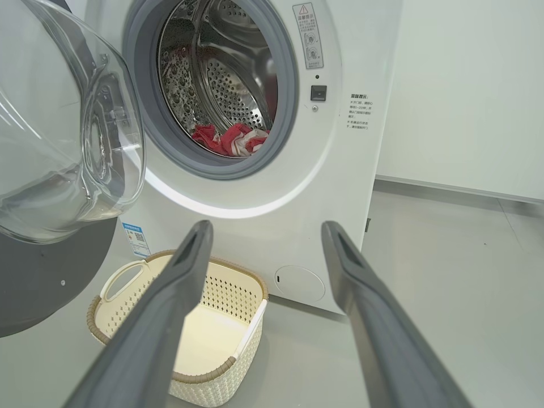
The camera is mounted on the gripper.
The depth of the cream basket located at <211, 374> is 352 millimetres.
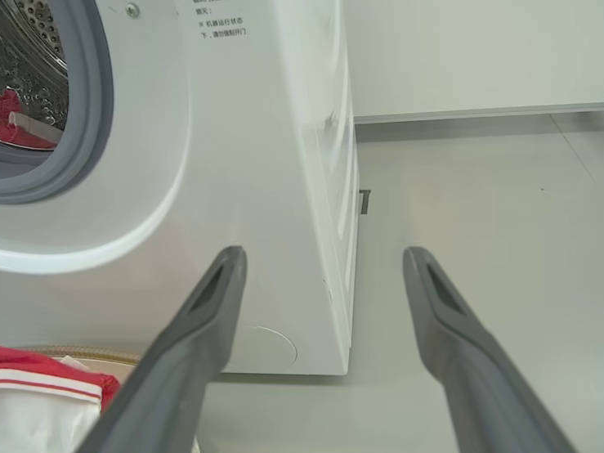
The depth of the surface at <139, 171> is 320 millimetres.
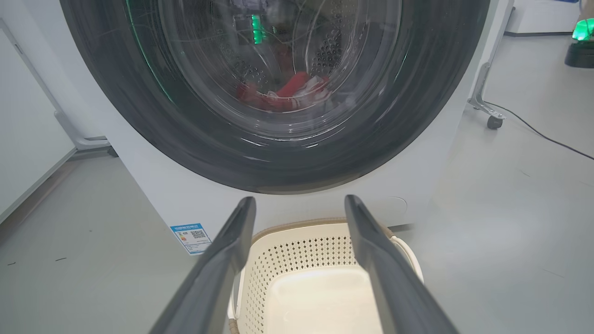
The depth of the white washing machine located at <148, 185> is 383 millimetres.
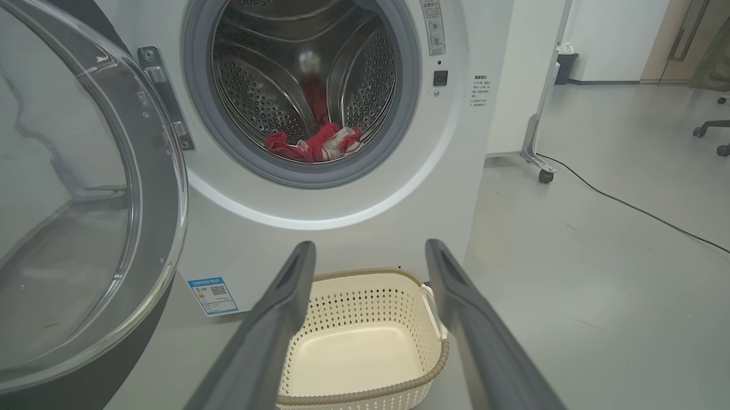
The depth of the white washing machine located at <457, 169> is 472 millimetres.
